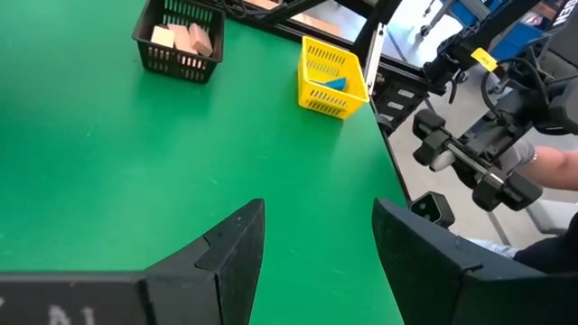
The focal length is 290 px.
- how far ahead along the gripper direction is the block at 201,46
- 39 cm
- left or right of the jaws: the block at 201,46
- left
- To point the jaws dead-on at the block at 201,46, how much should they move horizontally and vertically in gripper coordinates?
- left 15 cm and up 7 cm
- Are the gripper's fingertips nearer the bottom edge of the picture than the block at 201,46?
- yes
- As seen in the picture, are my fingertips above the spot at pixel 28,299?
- yes
